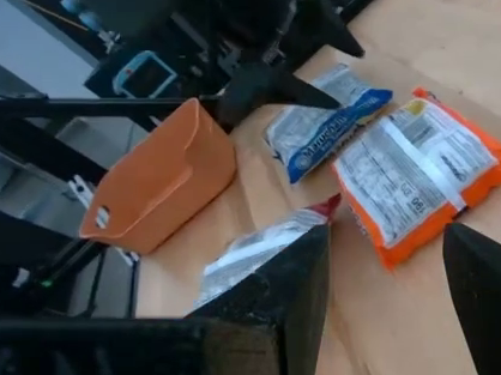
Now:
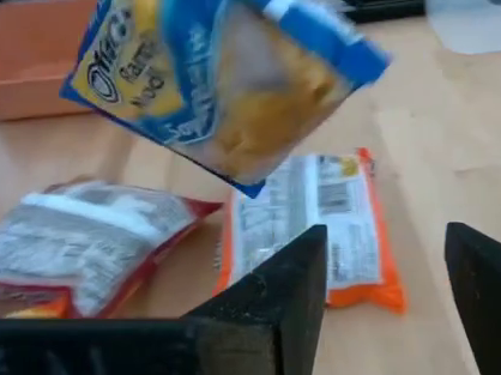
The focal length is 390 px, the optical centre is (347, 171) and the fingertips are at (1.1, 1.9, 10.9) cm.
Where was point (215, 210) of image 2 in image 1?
[338, 202]
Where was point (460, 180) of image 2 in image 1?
out of view
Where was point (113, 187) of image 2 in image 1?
[254, 232]
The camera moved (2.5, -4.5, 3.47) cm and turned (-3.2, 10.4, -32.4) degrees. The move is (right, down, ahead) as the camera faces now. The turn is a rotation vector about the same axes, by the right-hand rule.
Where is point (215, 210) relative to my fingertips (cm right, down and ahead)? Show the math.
Match in image 1: (338, 202)
Lens distortion: small
Corrected for the turn = (338, 202) rotated by (3.2, -10.4, 32.4) degrees = (260, 152)
Shift in y = 152 - 210 = -58 px
Pixels from centre = 152 - 171 = -19 px
Depth = (focal length · move down - pixels from centre · move ahead) / shift = (390 · (-4.5) - (-19) · 3.47) / (-58) = (-1755 - (-65.93)) / (-58) = -1689.07 / (-58) = 29.1 cm
Right of the camera = (x - centre x) · depth / focal length = (215 - 347) · 29.1 / 390 = -9.8 cm
Down from the camera = (y - centre y) · depth / focal length = (210 - 171) · 29.1 / 390 = 2.9 cm
From the fingertips = (right, down, depth) - fingertips = (-9.8, 2.9, 29.1) - (1.1, 1.9, 10.9) = (-10.9, 1.0, 18.2) cm
Between the fingers? no
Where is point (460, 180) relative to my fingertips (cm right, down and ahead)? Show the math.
Match in image 1: out of view, so can't triangulate
Depth ≈ 31.3 cm
Right of the camera = (x - centre x) · depth / focal length = (460 - 347) · 31.3 / 390 = 9.1 cm
Down from the camera = (y - centre y) · depth / focal length = (180 - 171) · 31.3 / 390 = 0.7 cm
From the fingertips = (right, down, depth) - fingertips = (9.1, 0.7, 31.3) - (1.1, 1.9, 10.9) = (8.0, -1.2, 20.4) cm
Between the fingers? no
